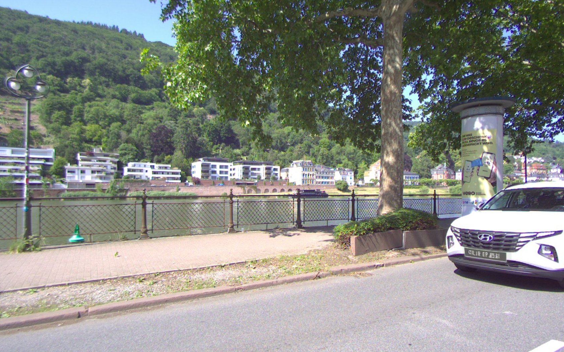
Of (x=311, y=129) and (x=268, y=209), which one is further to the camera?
(x=311, y=129)

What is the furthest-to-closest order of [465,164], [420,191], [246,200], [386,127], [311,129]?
[311,129], [420,191], [465,164], [246,200], [386,127]

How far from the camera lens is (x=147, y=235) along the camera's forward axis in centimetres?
868

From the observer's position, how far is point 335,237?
7525 mm

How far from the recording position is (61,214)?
785 cm

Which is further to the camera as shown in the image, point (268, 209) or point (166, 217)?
point (268, 209)

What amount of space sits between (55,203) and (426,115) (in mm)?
21660

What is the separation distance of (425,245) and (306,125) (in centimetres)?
795

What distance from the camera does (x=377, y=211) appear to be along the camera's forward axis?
904 cm

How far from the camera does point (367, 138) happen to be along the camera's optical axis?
51.8 ft

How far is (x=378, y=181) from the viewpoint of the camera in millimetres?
9107

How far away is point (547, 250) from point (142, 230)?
8.61 m

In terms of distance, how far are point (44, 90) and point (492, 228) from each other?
31.2 ft

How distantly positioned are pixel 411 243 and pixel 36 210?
889 centimetres

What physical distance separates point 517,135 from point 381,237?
18397 mm

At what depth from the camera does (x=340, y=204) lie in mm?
12365

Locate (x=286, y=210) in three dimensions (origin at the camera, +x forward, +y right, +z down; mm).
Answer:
(11067, 143, 1131)

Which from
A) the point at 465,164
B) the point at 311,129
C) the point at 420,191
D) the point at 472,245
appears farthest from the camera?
the point at 311,129

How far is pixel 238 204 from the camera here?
406 inches

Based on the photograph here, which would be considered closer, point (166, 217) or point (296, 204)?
point (166, 217)

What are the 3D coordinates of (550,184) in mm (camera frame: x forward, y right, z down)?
(6616, 5335, 159)

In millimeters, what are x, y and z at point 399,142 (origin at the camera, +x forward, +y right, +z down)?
(9001, 3199, -864)

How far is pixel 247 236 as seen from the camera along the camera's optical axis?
29.5 ft
